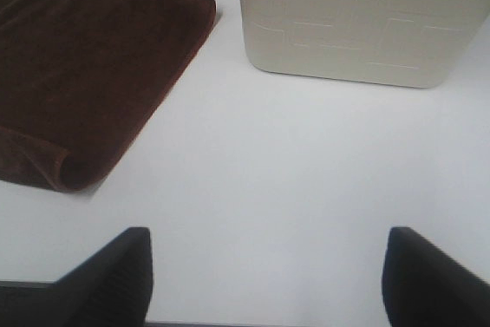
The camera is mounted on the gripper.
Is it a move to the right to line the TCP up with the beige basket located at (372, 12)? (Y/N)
Y.
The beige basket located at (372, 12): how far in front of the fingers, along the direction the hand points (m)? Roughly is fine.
About 0.26 metres.
